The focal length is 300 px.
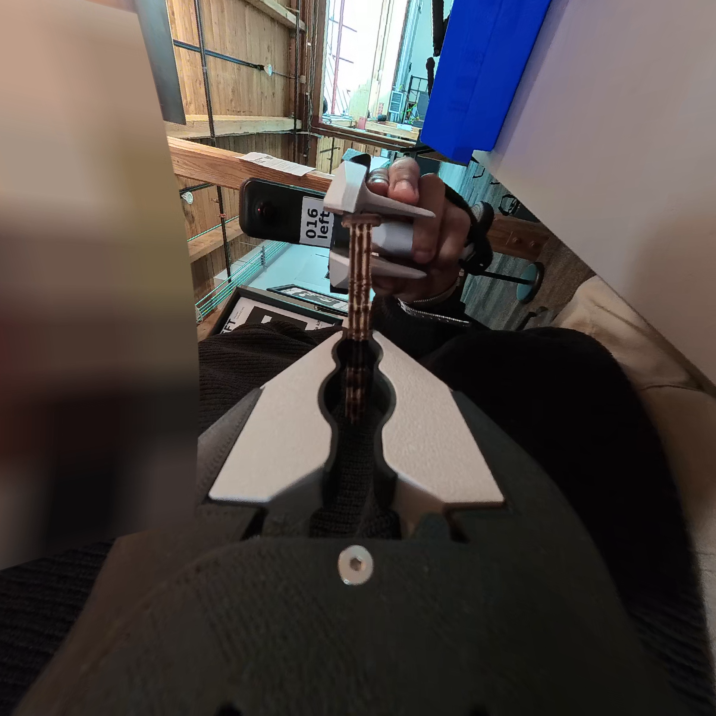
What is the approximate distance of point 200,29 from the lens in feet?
9.533

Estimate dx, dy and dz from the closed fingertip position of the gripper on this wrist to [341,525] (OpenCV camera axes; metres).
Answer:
(-0.010, 0.116, 0.030)

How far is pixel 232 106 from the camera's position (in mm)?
3890

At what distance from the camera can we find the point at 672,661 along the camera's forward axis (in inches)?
4.22

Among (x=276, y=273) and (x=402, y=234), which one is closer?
(x=402, y=234)

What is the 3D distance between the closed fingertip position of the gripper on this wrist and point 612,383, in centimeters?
14.5

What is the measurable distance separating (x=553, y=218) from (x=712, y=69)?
0.088 metres

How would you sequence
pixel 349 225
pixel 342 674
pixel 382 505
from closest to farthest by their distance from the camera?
1. pixel 342 674
2. pixel 382 505
3. pixel 349 225

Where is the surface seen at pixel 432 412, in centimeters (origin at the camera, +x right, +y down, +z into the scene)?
(2.1, 1.6, 8.6)

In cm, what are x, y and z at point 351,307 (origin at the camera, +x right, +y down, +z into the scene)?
(-0.3, -2.1, 12.7)

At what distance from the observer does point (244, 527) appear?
0.194ft

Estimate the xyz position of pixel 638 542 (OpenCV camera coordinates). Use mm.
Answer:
(117, 77, 125)

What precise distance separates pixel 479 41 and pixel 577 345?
39.3cm

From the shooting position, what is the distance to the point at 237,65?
148.63 inches

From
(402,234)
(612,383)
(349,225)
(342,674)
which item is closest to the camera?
(342,674)

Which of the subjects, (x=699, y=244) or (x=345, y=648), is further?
(x=699, y=244)

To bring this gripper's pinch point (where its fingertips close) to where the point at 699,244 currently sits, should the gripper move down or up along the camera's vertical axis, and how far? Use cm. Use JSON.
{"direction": "up", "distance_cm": 2.2}

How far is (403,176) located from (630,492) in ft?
0.714

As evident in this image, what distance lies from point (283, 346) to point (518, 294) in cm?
183.4

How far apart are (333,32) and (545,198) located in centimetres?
691.6

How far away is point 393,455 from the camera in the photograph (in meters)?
0.074

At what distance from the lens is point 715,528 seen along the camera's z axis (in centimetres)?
12.6

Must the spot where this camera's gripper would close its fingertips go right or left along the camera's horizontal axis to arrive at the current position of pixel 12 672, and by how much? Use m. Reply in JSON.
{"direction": "left", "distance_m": 0.164}

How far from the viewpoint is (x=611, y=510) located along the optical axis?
132mm

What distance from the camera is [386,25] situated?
4673 mm

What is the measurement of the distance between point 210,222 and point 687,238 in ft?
15.572

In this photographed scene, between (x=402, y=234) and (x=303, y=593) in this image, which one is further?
(x=402, y=234)
